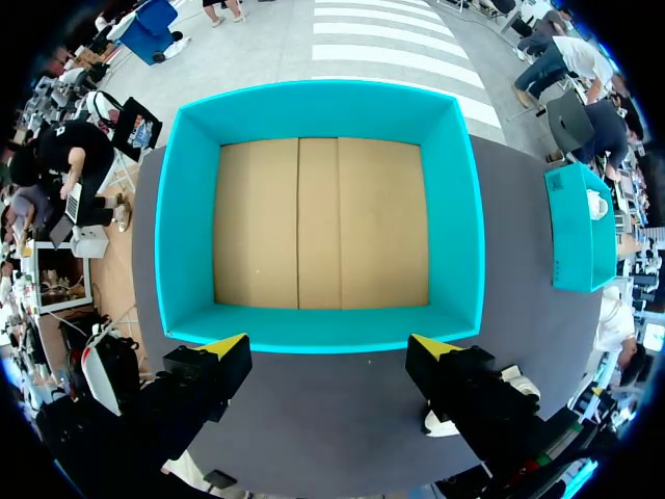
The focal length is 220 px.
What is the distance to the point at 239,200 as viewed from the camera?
331mm

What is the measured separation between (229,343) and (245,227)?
0.272 metres

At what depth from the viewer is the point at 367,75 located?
1098mm

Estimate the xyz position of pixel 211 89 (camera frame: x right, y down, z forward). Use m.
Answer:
(-0.855, -1.186, 1.071)

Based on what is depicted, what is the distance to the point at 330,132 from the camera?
12.46 inches

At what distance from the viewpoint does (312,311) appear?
322mm

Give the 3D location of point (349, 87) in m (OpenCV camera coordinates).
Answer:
(0.023, -0.200, 0.207)

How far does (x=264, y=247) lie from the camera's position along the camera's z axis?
0.332m

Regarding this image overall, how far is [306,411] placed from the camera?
1.113ft

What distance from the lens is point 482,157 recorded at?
13.42 inches

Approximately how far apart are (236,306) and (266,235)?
0.411ft

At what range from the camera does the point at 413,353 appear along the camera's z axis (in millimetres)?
102

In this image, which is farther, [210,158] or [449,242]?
[210,158]

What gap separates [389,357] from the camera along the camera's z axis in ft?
1.116

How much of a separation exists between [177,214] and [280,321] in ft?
0.641

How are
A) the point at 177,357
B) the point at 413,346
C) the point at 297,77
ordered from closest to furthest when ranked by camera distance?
the point at 177,357, the point at 413,346, the point at 297,77

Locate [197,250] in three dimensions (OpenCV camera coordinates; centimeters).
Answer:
(-19.7, -0.7, 28.5)

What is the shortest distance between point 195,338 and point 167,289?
0.227ft

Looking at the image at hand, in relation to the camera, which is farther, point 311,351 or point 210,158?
point 210,158

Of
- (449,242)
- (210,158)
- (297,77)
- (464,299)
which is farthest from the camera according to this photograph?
(297,77)

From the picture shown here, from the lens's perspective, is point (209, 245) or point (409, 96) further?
point (209, 245)

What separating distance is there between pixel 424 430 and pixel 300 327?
0.402 m
